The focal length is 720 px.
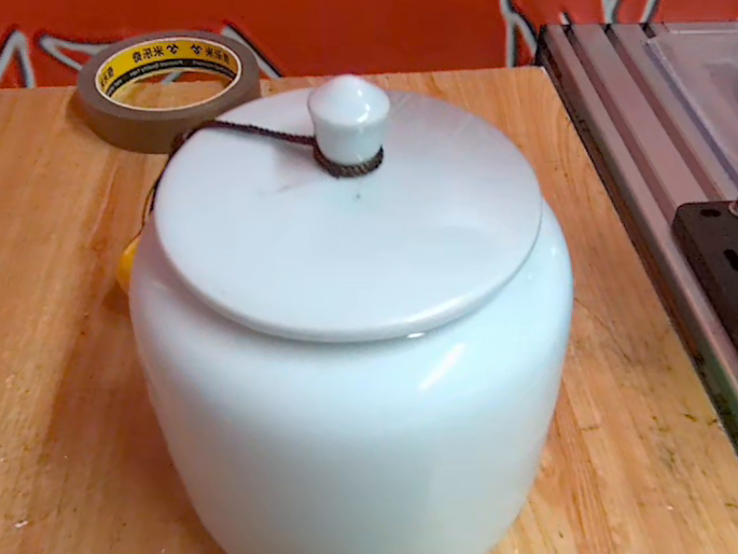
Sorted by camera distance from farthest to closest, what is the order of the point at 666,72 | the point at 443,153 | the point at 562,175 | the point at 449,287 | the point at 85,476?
the point at 666,72 > the point at 562,175 > the point at 85,476 > the point at 443,153 > the point at 449,287

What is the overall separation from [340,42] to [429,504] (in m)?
0.413

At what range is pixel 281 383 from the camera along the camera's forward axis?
16.7 cm

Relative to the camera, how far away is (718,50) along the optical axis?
0.507 m

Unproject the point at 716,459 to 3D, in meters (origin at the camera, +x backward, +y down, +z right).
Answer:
(-0.265, 0.066, 0.135)

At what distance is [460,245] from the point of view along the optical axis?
0.575ft

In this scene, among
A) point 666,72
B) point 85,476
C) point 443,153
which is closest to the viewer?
point 443,153

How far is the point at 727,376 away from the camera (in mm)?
297

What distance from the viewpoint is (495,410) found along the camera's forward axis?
7.08 inches

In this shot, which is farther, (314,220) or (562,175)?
(562,175)

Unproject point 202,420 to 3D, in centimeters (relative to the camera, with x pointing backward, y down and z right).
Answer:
(-18.2, 3.4, -4.1)

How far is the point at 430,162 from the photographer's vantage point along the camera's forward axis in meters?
0.193

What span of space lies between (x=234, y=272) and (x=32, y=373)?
173mm

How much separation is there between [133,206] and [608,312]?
0.241 meters

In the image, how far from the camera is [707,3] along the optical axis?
53.8cm

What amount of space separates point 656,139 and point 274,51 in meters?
0.274

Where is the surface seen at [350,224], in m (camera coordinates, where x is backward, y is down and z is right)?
(-0.178, -0.011, -0.004)

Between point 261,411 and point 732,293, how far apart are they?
0.245 metres

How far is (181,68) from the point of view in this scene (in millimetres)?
484

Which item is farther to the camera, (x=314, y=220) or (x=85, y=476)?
(x=85, y=476)

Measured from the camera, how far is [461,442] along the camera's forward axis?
0.179 meters

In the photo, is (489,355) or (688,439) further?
(688,439)

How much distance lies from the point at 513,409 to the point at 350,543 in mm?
57
